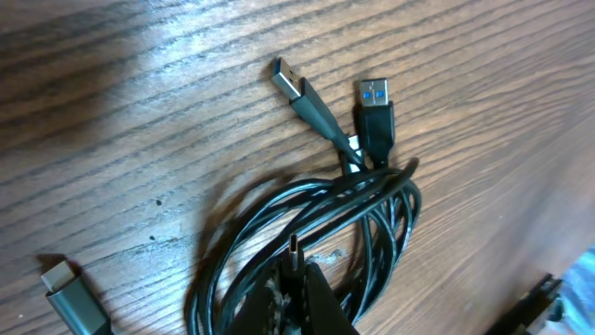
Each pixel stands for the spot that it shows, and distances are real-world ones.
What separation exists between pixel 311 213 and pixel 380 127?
5.4 centimetres

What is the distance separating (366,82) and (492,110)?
0.430 feet

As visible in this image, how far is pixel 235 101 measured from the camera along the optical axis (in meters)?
0.117

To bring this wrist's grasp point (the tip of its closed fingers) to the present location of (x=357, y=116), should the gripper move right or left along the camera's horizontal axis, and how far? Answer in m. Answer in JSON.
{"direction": "right", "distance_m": 0.031}

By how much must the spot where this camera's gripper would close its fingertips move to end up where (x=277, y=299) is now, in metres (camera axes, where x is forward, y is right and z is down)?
(-0.027, -0.004, -0.004)

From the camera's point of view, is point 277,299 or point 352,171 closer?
point 277,299

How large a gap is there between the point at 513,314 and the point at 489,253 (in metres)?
0.219

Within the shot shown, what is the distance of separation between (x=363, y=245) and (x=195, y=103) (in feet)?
0.444

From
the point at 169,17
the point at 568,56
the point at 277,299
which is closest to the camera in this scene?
the point at 277,299

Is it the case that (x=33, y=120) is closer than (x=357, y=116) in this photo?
Yes

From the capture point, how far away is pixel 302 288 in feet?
0.256

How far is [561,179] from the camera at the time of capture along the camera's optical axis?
0.354 m

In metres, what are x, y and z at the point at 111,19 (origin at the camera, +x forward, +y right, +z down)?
(0.088, -0.055, -0.044)

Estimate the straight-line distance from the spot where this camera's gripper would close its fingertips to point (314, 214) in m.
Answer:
0.045

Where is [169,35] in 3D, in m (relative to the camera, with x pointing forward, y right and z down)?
(0.097, -0.042, -0.043)

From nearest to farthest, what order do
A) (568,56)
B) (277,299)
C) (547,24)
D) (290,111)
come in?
(277,299), (290,111), (547,24), (568,56)

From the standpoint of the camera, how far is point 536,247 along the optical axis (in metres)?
0.401

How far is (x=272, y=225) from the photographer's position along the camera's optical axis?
0.485 ft

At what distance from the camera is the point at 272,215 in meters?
0.141

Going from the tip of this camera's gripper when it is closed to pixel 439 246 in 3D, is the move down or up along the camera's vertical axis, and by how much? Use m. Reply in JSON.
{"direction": "down", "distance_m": 0.031}

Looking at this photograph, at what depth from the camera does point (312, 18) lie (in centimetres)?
12.1

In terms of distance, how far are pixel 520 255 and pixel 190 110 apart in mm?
433

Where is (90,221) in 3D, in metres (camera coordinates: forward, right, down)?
(0.105, -0.073, 0.019)

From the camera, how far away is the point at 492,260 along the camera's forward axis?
1.080ft

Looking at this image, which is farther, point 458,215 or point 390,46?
point 458,215

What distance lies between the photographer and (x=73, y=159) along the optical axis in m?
0.096

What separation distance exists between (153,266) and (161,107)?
0.066 metres
